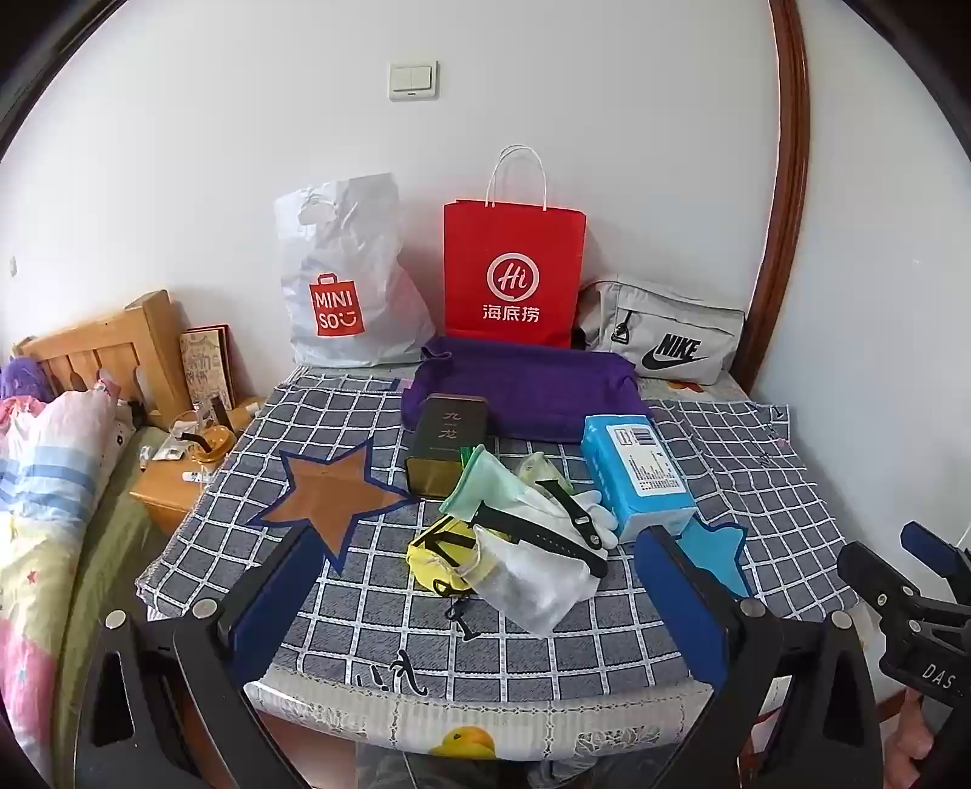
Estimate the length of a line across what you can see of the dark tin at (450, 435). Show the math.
Physical size ≈ 13.2 cm
Edges: (428, 499), (464, 396)
Apparent size = √((464 − 428)² + (499 − 396)²) = 109 px
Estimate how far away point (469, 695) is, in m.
0.24
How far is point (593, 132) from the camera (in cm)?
51.4
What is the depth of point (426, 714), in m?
0.23
